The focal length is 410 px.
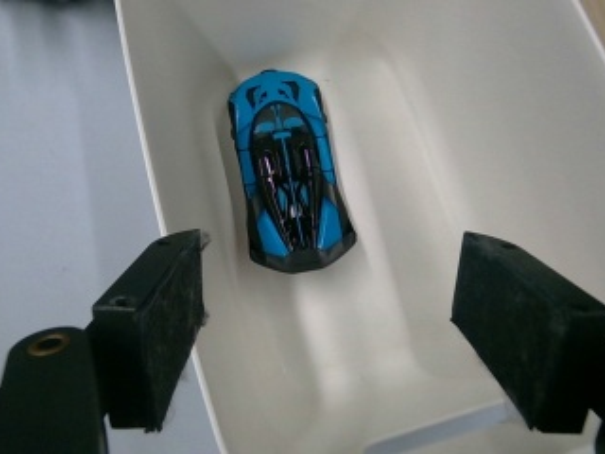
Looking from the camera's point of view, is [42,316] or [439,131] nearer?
[42,316]

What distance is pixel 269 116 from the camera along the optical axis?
0.28 m

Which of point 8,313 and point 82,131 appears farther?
point 82,131

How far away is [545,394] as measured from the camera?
71 mm

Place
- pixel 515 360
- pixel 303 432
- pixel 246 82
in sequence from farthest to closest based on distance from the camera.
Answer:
1. pixel 246 82
2. pixel 303 432
3. pixel 515 360

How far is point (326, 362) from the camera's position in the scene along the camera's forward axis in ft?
0.91

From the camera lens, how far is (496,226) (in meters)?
0.28

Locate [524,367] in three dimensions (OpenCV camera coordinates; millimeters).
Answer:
(41, 26, 76)

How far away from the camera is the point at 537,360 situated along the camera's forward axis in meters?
0.07

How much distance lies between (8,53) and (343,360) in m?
0.35

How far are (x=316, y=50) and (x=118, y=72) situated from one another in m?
0.16

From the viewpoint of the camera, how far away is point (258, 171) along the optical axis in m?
0.27

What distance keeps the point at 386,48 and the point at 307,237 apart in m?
0.18

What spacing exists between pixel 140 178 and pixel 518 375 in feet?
0.93

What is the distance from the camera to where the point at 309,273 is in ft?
0.95

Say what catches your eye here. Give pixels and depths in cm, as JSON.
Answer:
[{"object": "blue toy car", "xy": [288, 182], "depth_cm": 26.6}]

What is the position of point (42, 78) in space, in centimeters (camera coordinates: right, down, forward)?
(-20.5, -11.7, 31.5)

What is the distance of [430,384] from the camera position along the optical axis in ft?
0.90
